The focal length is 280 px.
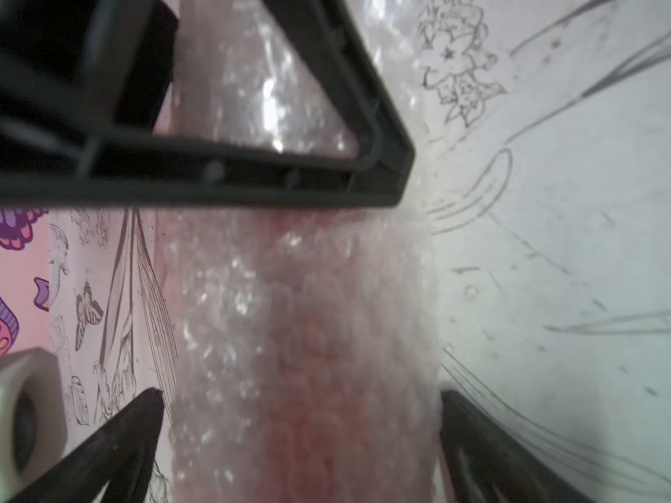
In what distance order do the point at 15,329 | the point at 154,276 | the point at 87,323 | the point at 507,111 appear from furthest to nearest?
1. the point at 15,329
2. the point at 87,323
3. the point at 154,276
4. the point at 507,111

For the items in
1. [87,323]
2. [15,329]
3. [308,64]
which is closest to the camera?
[308,64]

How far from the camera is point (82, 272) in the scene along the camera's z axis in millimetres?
288

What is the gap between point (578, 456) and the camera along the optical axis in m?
0.086

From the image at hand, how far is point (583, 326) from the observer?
85 millimetres

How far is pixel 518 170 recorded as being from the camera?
9.2 centimetres

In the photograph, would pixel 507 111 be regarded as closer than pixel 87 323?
Yes

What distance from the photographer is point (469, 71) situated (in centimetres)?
9.9

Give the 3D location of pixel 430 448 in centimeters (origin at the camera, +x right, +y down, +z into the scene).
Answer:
(3.0, 6.0, 9.7)

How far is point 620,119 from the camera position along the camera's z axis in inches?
3.23

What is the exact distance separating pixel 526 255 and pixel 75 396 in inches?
17.24

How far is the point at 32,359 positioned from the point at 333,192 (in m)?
0.090

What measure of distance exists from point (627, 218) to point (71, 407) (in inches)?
18.79

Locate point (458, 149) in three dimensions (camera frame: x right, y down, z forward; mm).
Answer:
(41, -33, 101)

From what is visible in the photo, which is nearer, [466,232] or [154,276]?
[466,232]

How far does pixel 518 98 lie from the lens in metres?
0.093

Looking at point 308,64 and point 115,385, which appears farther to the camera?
point 115,385

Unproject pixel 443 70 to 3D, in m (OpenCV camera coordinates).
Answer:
(0.037, -0.060, 0.103)

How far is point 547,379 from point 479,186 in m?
0.057

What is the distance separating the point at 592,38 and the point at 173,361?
0.247 metres

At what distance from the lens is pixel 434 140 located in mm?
104

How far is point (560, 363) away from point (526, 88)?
0.076m

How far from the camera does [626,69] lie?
8.2 centimetres
